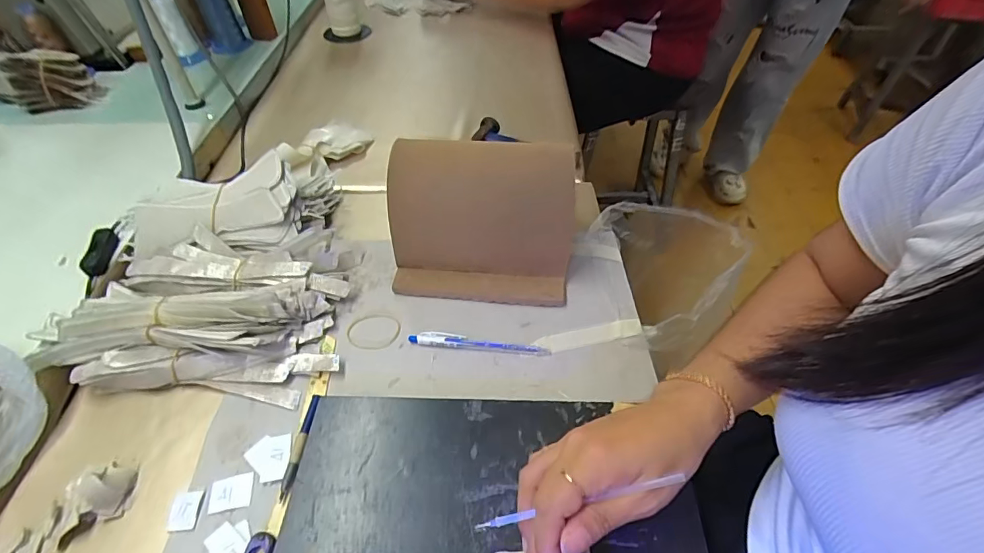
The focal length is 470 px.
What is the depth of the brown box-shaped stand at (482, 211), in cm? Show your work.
Edge pixels: (388, 222), (575, 222)
Real size across the view ~ 19.5 cm
Apparent size = 575 - 388 = 187 px
Distance from the camera = focal length * real size / apparent size = 470 * 19.5 / 187 = 49.0 cm
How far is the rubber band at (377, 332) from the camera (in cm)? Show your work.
Edge pixels: (346, 332), (400, 332)
Real size across the view ~ 5.6 cm
Apparent size = 400 - 346 = 54 px
Distance from the camera = focal length * real size / apparent size = 470 * 5.6 / 54 = 48.7 cm
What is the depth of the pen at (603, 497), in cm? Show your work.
Edge pixels: (474, 527), (686, 476)
Real size across the view ~ 13.0 cm
Apparent size = sqrt((686 - 474)**2 + (527 - 476)**2) = 218 px
Distance from the camera = focal length * real size / apparent size = 470 * 13.0 / 218 = 28.0 cm
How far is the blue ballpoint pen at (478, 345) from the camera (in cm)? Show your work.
Edge pixels: (407, 337), (546, 348)
Real size across the view ~ 13.8 cm
Apparent size = sqrt((546 - 407)**2 + (348 - 337)**2) = 139 px
Distance from the camera = focal length * real size / apparent size = 470 * 13.8 / 139 = 46.7 cm
